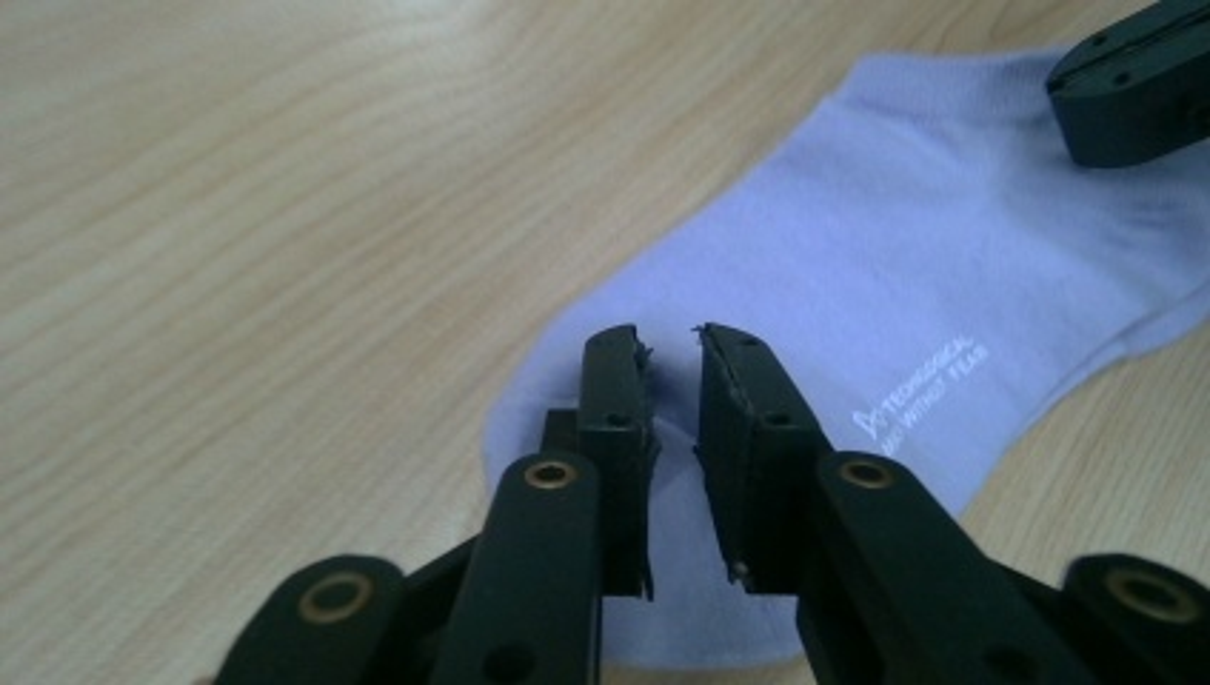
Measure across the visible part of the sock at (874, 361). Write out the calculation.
True span ≈ 8.6 cm
Endpoints: (733, 188), (977, 486)
Span in the image = √((977 − 733)² + (486 − 188)²) = 385 px
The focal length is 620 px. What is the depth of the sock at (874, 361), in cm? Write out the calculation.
Depth = focal length × true span / span in the image = 620 × 8.6 / 385 = 13.8 cm
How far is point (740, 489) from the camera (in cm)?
7.7
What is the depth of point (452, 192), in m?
0.152
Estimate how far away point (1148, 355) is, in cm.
14.4
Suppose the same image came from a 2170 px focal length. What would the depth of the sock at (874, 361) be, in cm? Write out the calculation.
Depth = focal length × true span / span in the image = 2170 × 8.6 / 385 = 48.5 cm
